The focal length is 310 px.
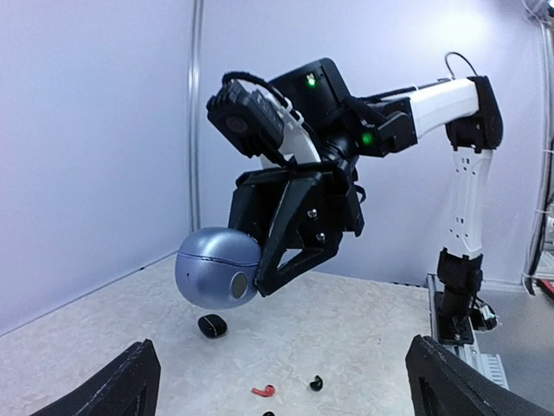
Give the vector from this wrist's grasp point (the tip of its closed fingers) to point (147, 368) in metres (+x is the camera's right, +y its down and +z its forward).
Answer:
(-0.045, 0.003, -0.007)

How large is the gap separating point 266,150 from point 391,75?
0.624 meters

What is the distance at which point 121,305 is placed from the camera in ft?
1.866

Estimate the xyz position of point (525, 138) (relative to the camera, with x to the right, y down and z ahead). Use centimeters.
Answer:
(61.7, -17.5, 57.2)

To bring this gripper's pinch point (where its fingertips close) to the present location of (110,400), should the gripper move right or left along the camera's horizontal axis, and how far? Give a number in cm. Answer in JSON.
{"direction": "left", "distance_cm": 4.6}

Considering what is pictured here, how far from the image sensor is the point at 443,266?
0.509m

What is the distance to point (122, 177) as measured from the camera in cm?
71.0

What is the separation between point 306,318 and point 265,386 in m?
0.204

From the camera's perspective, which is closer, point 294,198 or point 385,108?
point 294,198

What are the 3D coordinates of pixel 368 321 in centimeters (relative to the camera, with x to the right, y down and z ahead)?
(17.6, 21.8, 55.0)

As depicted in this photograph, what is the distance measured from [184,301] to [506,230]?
0.803 metres

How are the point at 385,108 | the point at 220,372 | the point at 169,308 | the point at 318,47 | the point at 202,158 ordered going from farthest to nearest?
1. the point at 202,158
2. the point at 318,47
3. the point at 169,308
4. the point at 220,372
5. the point at 385,108

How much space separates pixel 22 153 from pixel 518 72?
113.4 centimetres

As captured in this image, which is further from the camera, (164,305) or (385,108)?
(164,305)

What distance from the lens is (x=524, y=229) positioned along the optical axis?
2.014 feet

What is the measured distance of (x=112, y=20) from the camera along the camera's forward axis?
0.580m

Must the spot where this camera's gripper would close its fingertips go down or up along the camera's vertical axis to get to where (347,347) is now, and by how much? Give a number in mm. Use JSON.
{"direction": "down", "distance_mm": 184}

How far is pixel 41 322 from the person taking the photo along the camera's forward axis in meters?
0.452

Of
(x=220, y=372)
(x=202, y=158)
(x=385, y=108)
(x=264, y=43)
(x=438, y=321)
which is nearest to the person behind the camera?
(x=385, y=108)

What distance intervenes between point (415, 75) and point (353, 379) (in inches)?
26.66

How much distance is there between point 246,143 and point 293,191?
0.152 feet

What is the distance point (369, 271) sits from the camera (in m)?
0.811

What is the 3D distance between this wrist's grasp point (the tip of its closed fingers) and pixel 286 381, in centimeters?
36.3

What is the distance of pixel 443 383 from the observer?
0.222 ft

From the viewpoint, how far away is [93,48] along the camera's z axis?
55.6cm

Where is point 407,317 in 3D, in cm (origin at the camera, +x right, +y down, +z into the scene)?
(26.1, 22.0, 55.3)
